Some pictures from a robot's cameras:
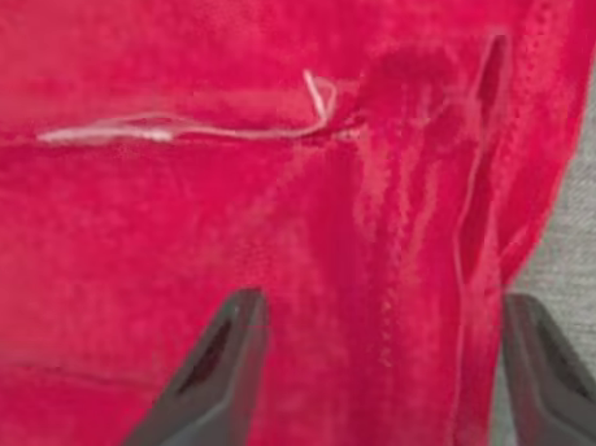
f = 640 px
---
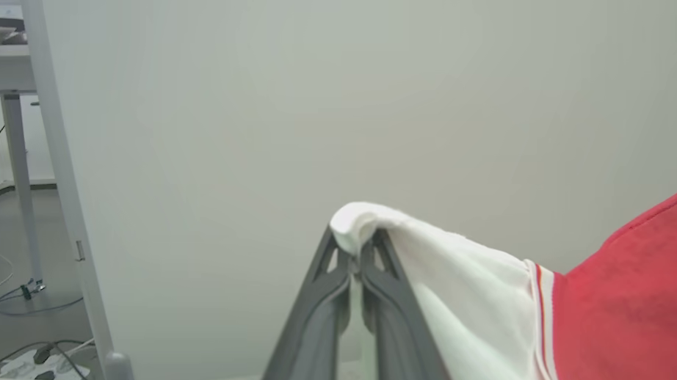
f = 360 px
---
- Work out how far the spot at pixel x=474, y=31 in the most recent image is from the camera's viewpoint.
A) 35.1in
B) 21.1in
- B
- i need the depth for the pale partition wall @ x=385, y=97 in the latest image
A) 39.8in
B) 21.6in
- B
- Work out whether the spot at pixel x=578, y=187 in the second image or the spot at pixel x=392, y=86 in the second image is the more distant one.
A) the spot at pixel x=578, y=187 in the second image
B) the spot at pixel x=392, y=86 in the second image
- A
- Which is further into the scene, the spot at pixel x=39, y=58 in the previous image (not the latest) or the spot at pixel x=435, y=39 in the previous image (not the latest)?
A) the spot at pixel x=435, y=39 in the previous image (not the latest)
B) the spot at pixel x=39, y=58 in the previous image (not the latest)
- B
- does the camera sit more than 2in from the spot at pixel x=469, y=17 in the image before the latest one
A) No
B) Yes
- B
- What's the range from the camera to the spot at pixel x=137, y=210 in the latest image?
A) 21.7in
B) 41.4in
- A
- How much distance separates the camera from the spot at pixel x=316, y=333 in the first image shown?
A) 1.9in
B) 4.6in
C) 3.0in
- B
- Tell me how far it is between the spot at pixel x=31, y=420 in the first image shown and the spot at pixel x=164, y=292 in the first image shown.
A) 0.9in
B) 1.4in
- B
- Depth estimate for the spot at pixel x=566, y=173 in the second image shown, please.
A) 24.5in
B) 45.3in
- A
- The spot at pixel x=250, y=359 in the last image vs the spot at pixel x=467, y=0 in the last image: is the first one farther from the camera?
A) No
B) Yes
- B
